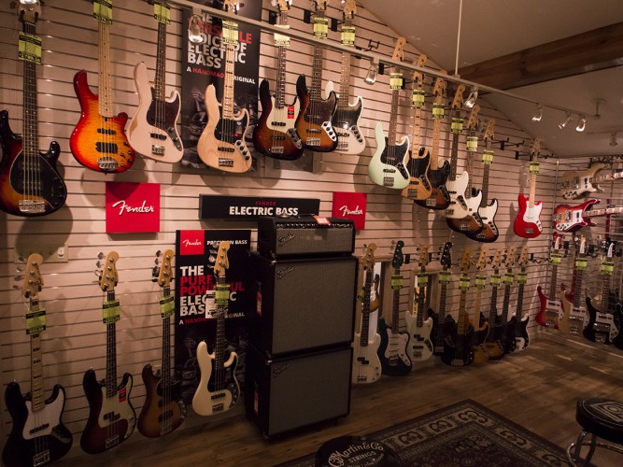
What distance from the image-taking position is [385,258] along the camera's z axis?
134 inches

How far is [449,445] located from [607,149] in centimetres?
331

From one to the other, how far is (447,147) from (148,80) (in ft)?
8.75

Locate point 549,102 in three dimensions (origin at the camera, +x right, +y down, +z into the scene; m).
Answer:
(2.13, -1.17, 3.65)

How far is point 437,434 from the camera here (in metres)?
2.67

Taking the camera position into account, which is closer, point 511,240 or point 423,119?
point 423,119

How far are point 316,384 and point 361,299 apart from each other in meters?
0.79

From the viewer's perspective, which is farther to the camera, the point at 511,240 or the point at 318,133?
the point at 511,240

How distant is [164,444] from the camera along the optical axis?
8.06ft

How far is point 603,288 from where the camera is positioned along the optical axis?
363 centimetres

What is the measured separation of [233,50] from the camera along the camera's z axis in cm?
238

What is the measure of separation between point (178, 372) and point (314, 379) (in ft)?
2.82

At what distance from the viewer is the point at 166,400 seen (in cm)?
235

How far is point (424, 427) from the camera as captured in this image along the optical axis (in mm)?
2744

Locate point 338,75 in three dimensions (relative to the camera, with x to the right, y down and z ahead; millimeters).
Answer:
(206, -1207, 3091)

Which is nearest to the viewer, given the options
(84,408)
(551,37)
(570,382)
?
(84,408)

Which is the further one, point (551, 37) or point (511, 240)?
point (511, 240)

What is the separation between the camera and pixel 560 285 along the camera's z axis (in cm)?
426

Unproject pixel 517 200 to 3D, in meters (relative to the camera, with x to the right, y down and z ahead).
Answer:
(2.19, -0.35, 4.33)

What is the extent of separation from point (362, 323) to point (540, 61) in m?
2.32

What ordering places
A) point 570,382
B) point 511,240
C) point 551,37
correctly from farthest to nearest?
point 511,240 → point 570,382 → point 551,37

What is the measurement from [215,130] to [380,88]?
155cm

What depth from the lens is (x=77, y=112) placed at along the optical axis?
7.10ft
